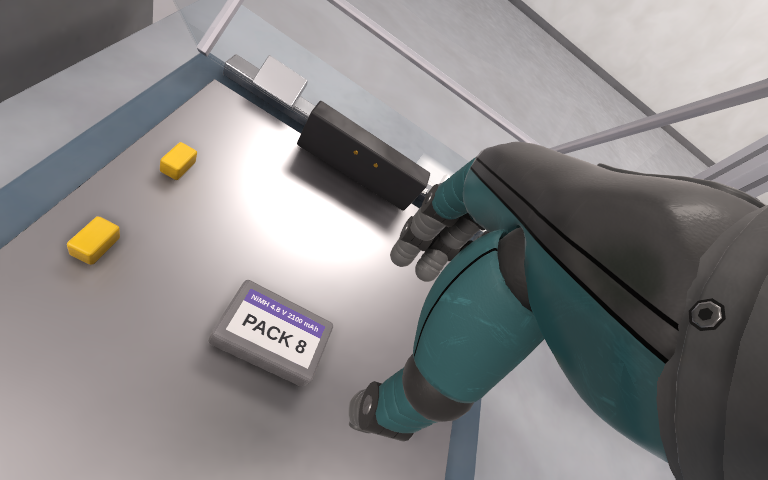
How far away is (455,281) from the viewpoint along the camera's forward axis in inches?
3.66

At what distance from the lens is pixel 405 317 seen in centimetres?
30.9

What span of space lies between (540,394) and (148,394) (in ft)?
1.390

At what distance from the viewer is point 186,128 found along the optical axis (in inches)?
11.67

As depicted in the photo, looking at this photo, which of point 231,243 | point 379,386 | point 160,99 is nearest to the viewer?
point 379,386

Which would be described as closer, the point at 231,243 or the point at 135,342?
the point at 135,342

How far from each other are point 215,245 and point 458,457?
0.231 m

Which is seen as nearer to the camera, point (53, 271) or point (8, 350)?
point (8, 350)

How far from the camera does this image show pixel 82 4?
47.1cm

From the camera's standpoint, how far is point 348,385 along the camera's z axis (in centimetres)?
25.7

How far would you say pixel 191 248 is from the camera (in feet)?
0.825

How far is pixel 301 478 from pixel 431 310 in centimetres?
17.8

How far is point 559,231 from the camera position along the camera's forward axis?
2.86 inches

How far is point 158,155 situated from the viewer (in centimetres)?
27.3

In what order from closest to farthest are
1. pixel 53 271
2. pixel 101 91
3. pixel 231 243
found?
pixel 53 271, pixel 231 243, pixel 101 91

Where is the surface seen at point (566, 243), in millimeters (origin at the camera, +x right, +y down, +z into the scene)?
(34, 1, 70)

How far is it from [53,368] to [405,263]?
0.185 metres

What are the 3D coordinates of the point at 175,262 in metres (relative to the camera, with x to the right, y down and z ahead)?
(-0.134, 0.014, 0.242)

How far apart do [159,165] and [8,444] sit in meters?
0.177

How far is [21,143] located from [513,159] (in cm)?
40.3

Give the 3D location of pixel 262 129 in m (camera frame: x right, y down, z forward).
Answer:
(-0.108, -0.099, 0.335)

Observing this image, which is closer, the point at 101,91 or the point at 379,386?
the point at 379,386

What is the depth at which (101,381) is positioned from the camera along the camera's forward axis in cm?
19.4
